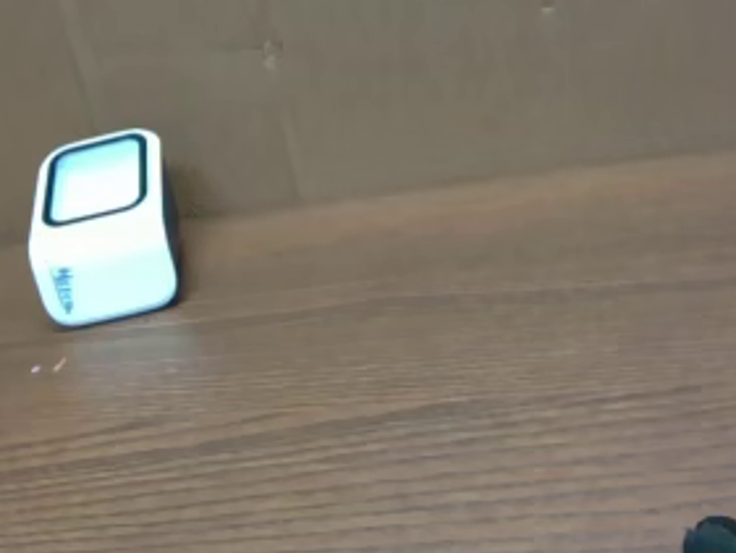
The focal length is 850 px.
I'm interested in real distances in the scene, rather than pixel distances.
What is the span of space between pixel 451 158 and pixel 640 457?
0.310m

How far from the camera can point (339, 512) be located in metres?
0.357

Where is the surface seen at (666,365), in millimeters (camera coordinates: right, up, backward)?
(134, -40, -404)

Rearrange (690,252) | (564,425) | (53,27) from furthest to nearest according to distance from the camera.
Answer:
(53,27), (690,252), (564,425)

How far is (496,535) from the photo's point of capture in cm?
33.3

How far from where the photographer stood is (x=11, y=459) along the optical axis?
16.80 inches

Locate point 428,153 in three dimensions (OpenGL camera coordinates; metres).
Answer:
(0.042, 0.089, -0.619)

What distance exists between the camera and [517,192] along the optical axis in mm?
594

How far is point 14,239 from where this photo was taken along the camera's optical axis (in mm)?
700

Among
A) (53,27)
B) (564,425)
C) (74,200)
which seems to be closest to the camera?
(564,425)

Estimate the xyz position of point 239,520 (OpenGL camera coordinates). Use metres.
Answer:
(-0.055, -0.104, -0.362)

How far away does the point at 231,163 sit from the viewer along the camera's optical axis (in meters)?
0.644

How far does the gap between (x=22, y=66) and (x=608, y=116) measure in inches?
17.04

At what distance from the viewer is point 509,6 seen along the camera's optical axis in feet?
1.847

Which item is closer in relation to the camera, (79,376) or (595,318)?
(595,318)

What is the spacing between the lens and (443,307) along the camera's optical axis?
481 millimetres

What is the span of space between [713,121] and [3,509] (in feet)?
1.622

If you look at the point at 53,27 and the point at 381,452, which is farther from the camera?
the point at 53,27

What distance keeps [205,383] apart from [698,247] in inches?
11.04

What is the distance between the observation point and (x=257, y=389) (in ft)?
1.453

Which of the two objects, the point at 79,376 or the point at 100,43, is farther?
the point at 100,43

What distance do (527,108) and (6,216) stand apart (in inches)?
17.05
